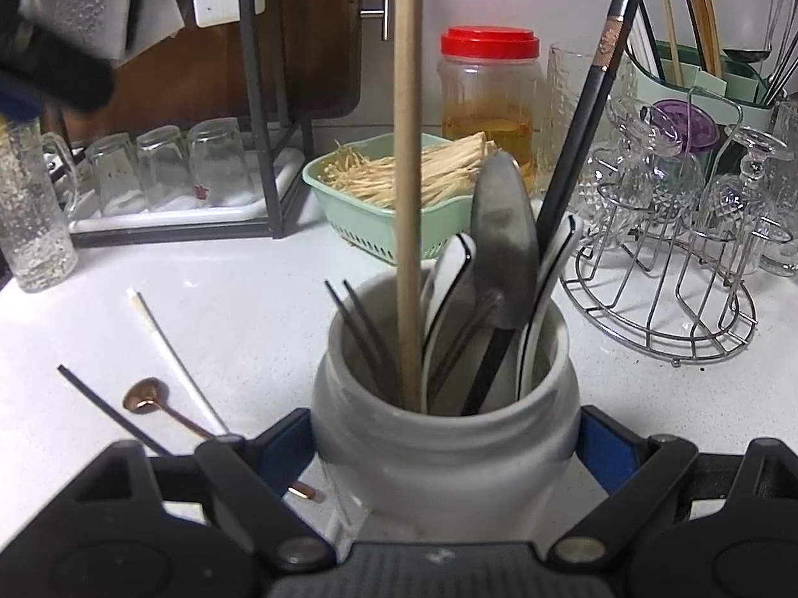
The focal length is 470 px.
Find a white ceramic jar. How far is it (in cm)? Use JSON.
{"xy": [436, 477], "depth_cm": 10.5}
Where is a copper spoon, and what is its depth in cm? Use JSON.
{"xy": [150, 394], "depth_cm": 25.6}
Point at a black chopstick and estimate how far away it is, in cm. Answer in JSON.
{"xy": [600, 78], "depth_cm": 11.2}
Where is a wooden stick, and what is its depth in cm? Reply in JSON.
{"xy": [674, 51], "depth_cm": 37.9}
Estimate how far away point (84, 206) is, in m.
0.40
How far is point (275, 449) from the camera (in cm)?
9.9
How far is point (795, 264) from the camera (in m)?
0.35
